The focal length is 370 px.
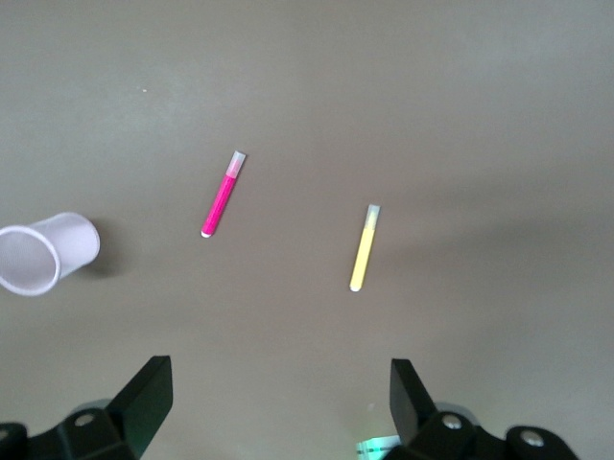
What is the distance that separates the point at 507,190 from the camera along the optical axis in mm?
527

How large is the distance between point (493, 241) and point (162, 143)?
50.0cm

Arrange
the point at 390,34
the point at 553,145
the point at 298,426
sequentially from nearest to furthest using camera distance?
1. the point at 390,34
2. the point at 553,145
3. the point at 298,426

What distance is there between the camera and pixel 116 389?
24.66 inches

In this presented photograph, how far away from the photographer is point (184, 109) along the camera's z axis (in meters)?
0.507

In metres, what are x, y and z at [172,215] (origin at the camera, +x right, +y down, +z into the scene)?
(-0.202, -0.024, 0.546)

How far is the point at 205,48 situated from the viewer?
48.7 cm

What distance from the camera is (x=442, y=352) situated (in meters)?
0.596

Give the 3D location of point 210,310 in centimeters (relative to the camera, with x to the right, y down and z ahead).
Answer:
(-15.6, 12.6, 58.5)

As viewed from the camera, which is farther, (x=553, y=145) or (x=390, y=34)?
(x=553, y=145)

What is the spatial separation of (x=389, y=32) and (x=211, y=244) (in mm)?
383

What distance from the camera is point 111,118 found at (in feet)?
1.680

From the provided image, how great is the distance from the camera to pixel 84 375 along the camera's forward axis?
620mm

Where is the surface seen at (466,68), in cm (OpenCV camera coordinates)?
(20.8, -21.6, 48.7)

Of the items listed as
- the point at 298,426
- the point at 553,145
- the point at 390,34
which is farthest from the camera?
the point at 298,426

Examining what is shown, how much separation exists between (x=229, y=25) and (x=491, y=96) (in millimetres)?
359

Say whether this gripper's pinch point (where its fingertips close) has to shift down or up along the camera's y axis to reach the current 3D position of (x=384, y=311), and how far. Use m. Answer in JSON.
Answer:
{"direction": "down", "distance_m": 0.066}

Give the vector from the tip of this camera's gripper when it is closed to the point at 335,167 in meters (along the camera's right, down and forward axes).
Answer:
(0.047, -0.150, 0.360)

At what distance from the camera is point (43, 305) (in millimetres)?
588

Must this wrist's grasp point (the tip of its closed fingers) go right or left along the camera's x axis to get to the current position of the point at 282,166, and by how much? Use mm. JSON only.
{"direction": "left", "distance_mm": 27}

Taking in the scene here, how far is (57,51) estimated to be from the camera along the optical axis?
491mm

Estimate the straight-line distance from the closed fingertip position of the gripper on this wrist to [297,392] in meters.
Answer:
0.504

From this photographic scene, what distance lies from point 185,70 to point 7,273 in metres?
0.354

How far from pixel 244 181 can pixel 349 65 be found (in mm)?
213

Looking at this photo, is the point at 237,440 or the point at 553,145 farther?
the point at 237,440

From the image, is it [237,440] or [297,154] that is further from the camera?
[237,440]

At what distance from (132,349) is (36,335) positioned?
0.520 feet
